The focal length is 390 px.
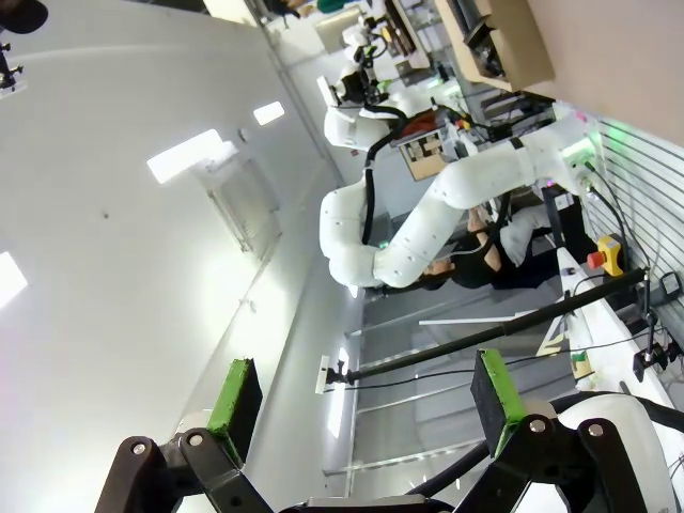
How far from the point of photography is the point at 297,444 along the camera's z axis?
9.050 feet

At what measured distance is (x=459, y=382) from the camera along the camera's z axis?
11.432ft

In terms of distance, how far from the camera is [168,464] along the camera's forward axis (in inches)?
3.60

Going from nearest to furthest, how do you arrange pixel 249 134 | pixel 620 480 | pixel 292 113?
pixel 620 480
pixel 249 134
pixel 292 113

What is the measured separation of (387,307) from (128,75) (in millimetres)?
3853

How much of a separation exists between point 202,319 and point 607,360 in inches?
89.74

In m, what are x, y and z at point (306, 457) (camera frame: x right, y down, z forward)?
(-0.277, 1.495, 2.771)

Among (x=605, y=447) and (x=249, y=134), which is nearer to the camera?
(x=605, y=447)

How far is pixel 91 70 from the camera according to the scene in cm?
208.4

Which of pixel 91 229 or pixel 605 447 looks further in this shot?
pixel 91 229

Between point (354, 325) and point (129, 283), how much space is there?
2.86 m

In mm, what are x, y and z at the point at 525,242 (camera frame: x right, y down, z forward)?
(1395, -179, 2741)

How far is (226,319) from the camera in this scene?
2649mm

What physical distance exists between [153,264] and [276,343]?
123.7 cm

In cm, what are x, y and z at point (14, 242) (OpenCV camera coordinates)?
(-155.1, -11.1, 137.2)

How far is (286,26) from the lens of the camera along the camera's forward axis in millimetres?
5091

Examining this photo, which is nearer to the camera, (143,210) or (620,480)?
(620,480)

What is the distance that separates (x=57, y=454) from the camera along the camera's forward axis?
1.22m

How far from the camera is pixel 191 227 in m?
2.66

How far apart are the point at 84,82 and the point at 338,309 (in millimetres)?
3273

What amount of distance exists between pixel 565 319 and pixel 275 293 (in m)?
2.57

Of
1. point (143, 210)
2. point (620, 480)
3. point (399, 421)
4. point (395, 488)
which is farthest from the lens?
point (399, 421)

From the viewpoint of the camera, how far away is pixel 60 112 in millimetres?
1784
